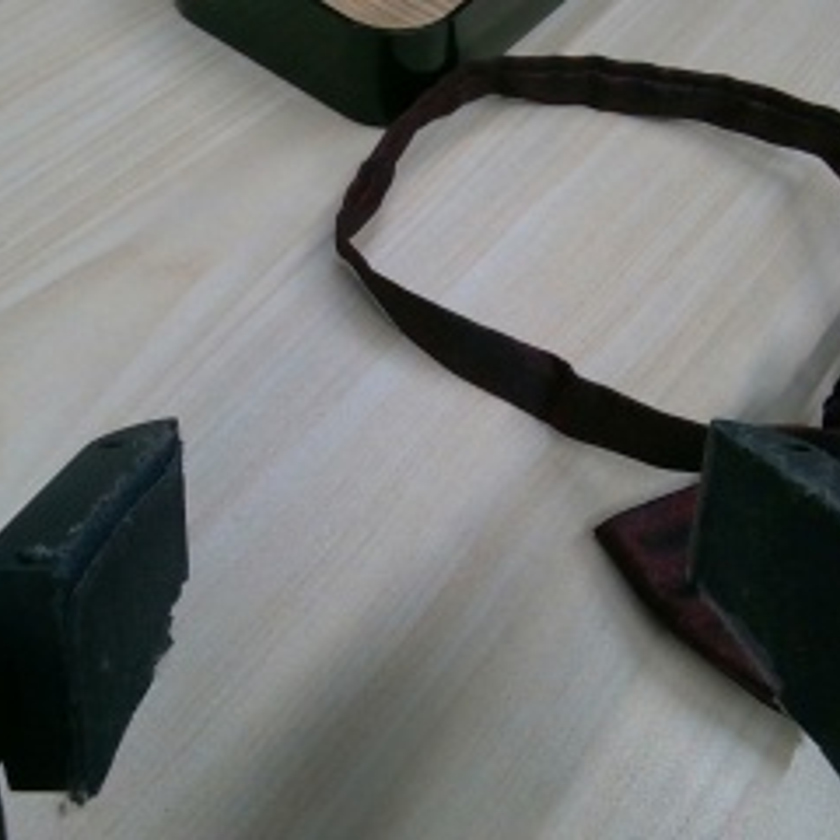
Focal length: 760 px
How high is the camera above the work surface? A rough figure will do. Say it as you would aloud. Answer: Fifteen centimetres
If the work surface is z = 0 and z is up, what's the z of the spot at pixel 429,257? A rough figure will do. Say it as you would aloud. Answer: Zero centimetres
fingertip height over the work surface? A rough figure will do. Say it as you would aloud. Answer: Five centimetres
